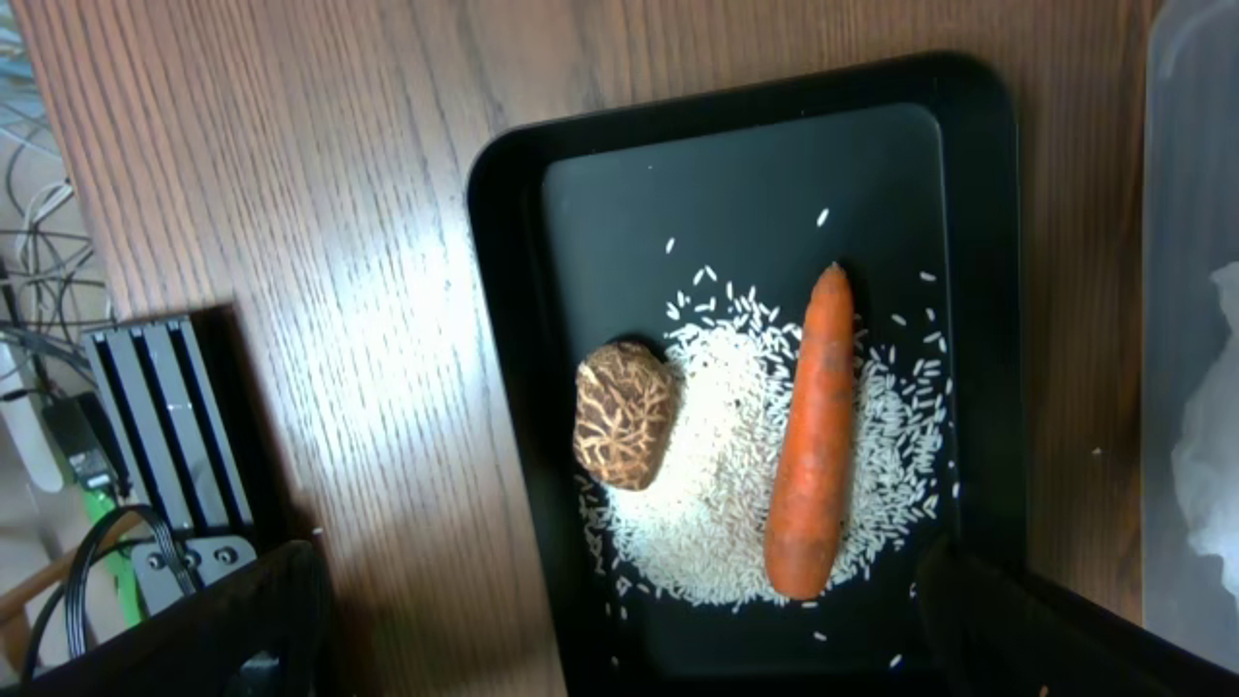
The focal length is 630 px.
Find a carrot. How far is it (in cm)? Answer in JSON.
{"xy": [815, 463], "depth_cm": 24.7}
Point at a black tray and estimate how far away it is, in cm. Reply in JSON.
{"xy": [879, 142], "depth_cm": 23.7}
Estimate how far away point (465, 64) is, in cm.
25.5
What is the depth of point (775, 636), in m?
0.295
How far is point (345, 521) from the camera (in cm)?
31.8
